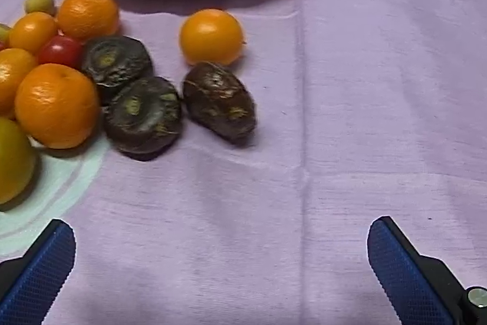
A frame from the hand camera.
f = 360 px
Before the grasp: does the dark brown fruit located at [216, 96] fit within a 2 centimeters grip aperture?
No

